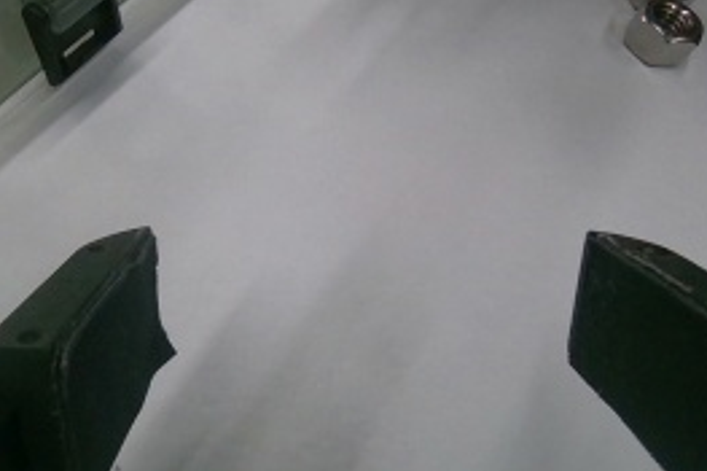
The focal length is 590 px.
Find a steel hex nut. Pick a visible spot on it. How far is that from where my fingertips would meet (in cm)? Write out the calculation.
Where the fingertips would meet: pixel (358, 269), depth ≈ 11.2 cm
Steel hex nut: pixel (665, 28), depth ≈ 19.7 cm
Ahead = object depth − fingertip depth = 19.7 − 11.2 = 8.5 cm
Right of the fingertips ≈ 11.2 cm
Down from the fingertips ≈ -8.0 cm
Straight-line distance = √(ahead² + right² + down²) = √(8.5² + 11.2² + (-8.0)²) = 16.2 cm
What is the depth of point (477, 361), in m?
0.144
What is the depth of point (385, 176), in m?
0.165
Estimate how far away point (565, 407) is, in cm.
14.2
